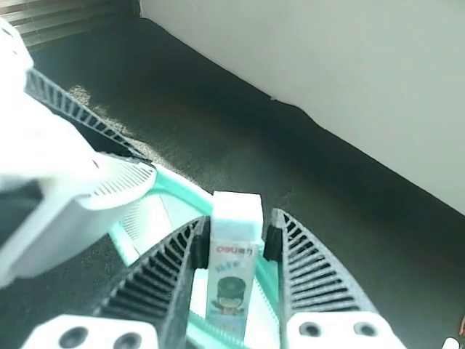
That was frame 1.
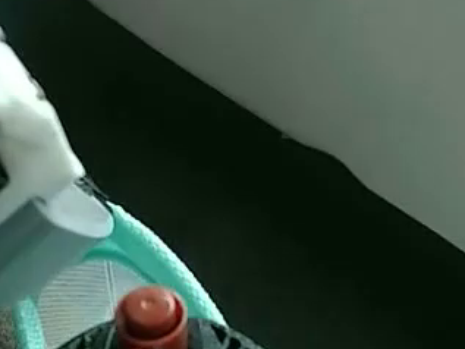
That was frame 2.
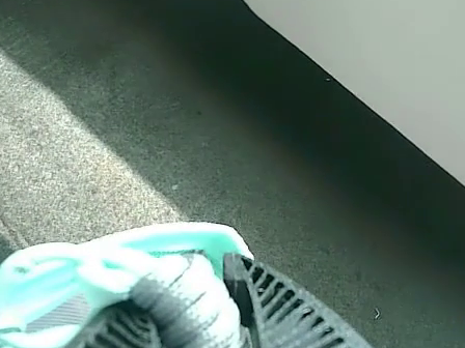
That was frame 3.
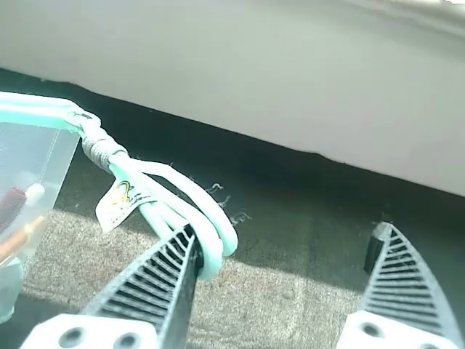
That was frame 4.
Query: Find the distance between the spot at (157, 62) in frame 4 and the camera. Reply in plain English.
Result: Roughly 43.7 centimetres.
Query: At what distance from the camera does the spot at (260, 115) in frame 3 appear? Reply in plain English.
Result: Roughly 40.6 centimetres from the viewpoint.
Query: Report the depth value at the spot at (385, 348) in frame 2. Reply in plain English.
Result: It's roughly 44.1 centimetres from the lens.
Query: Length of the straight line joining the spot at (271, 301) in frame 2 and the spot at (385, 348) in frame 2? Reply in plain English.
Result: 8.0 centimetres
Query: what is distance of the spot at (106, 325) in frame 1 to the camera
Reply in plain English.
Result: Close to 6.9 centimetres.
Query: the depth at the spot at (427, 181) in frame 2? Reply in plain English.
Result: Roughly 49.1 centimetres from the viewpoint.
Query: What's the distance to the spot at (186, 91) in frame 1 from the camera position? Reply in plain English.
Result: Approximately 57.6 centimetres.
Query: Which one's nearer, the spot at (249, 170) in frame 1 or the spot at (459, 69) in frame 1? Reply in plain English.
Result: I'd say the spot at (459, 69) in frame 1.
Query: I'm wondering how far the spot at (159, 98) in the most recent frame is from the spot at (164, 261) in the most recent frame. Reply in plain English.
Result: It comes to 41.7 centimetres.
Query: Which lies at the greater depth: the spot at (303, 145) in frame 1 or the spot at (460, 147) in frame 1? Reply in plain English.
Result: That's the spot at (303, 145) in frame 1.
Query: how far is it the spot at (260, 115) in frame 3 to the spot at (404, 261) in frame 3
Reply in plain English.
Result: Straight line: 16.8 centimetres.
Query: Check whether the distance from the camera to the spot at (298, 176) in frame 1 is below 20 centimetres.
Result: no
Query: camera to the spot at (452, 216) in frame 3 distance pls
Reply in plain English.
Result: 39.5 centimetres or so.
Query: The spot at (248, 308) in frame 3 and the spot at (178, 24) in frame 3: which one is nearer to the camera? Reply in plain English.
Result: The closer one is the spot at (248, 308) in frame 3.
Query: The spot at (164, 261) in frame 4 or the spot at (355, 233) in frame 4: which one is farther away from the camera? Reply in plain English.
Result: The spot at (355, 233) in frame 4.
